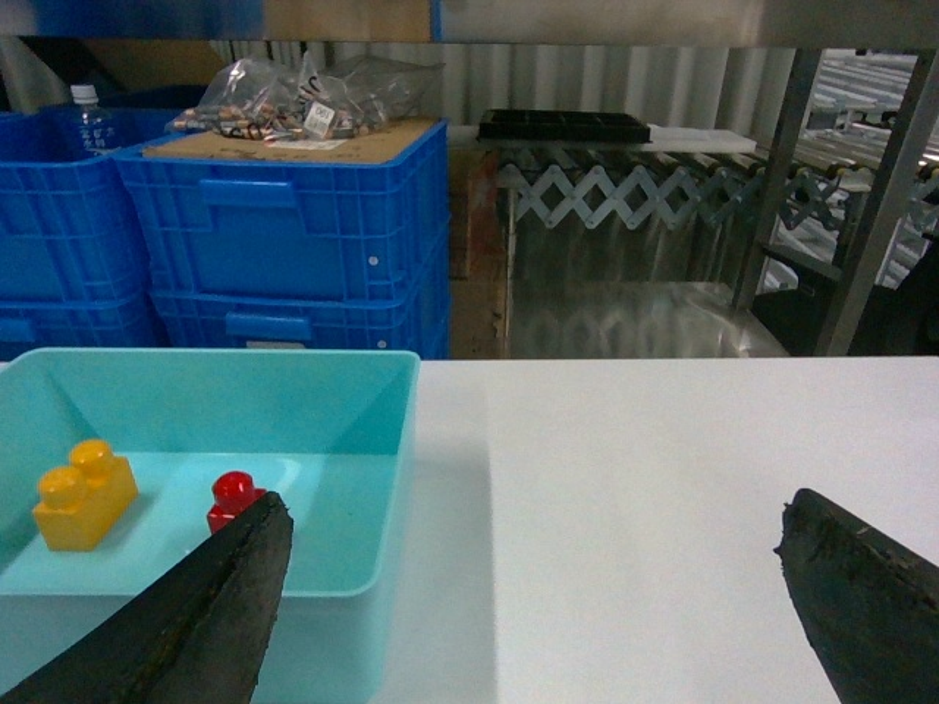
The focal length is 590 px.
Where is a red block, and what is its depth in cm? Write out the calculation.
Location: (232, 496)
Endpoints: (207, 515), (250, 477)
Apparent size = sqrt((250 - 207)^2 + (515 - 477)^2) = 57 px
Real size ≈ 3.7 cm
Depth = focal length * real size / apparent size = 590 * 3.7 / 57 = 38.3 cm
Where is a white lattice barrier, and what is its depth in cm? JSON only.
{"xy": [631, 191], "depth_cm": 153.8}
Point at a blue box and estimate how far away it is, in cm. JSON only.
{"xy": [360, 484], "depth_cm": 47.8}
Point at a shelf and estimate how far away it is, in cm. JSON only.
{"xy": [881, 220], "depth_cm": 96.0}
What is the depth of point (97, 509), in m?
0.417
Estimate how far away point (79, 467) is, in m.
0.414
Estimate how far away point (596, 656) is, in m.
0.362
